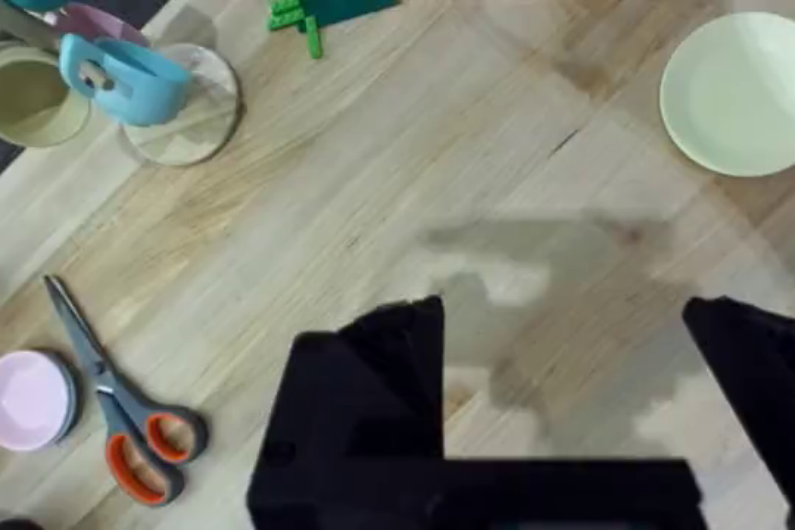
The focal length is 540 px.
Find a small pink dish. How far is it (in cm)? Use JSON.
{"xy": [27, 407], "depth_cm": 43.3}
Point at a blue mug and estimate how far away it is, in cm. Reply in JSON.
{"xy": [145, 94], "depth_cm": 32.6}
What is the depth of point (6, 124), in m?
0.32
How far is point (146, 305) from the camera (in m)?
0.43
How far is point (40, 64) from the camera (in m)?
0.31
